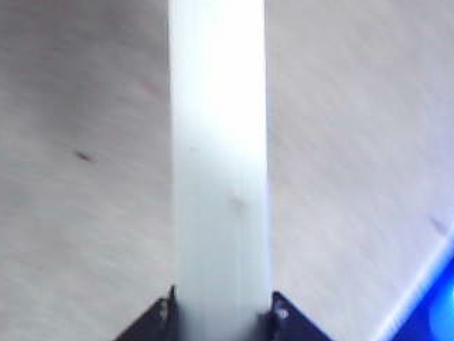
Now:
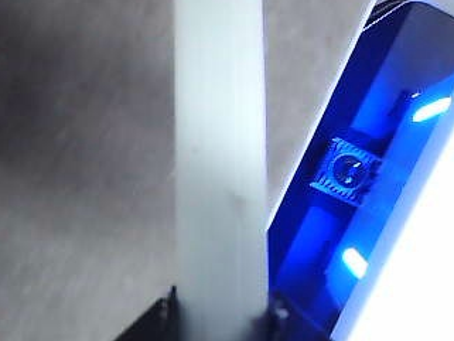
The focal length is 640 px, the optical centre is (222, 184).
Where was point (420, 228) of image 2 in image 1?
out of view
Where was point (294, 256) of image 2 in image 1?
hidden
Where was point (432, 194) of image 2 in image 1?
out of view
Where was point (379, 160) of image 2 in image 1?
out of view
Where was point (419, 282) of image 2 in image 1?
out of view
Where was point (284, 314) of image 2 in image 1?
on the gripper
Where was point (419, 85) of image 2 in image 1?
out of view
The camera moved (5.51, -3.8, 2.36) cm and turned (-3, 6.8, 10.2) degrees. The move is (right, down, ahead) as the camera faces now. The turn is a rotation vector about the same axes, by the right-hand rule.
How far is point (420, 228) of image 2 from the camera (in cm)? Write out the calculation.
Same point in image 1: out of view, so can't triangulate
Estimated depth ≈ 26.1 cm
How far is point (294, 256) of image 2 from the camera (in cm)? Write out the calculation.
Same point in image 1: hidden, so can't triangulate
Estimated depth ≈ 90.2 cm
